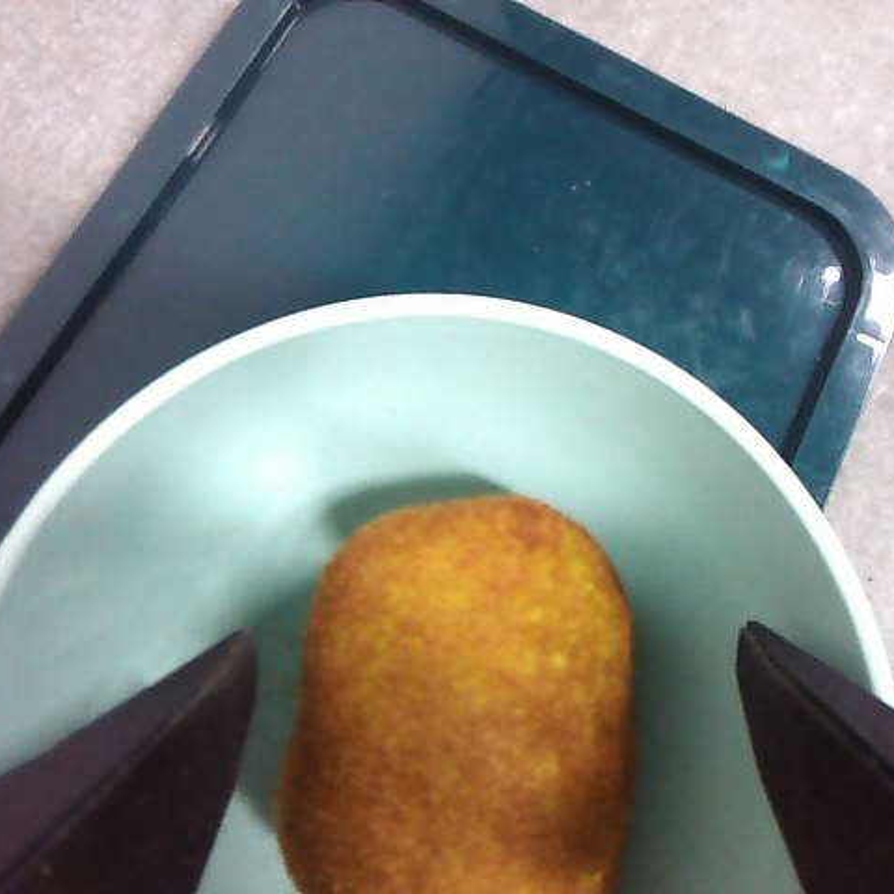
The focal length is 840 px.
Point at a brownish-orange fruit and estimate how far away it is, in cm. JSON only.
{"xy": [459, 755], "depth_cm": 11.4}
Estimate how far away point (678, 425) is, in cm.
12.9
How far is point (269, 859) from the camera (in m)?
0.15
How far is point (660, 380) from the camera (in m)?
0.12
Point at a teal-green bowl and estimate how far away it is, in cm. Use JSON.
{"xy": [190, 522], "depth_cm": 13.9}
